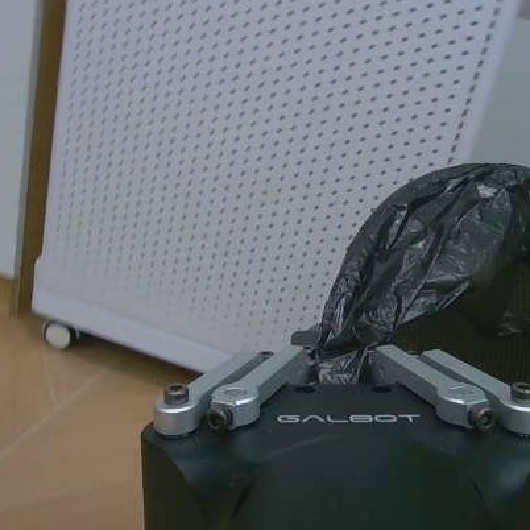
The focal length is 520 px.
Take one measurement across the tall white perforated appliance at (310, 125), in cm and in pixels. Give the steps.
True span ≈ 53.7 cm
Edges: (58, 97), (471, 144)
Span in the image = √((471 − 58)² + (144 − 97)²) = 416 px
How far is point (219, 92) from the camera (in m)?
0.637
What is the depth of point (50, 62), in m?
0.722
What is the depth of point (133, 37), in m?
0.646
